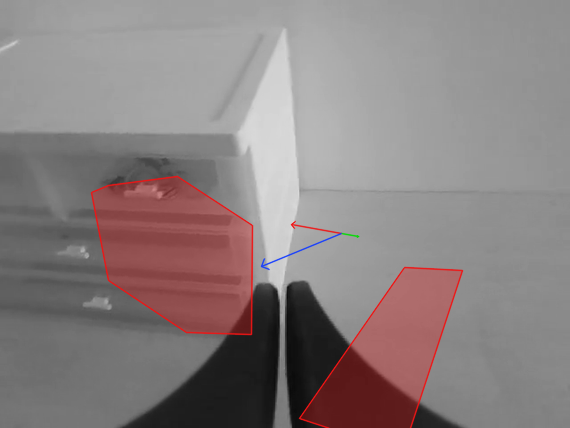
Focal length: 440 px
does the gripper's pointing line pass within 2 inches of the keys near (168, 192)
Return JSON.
{"estimate": false}

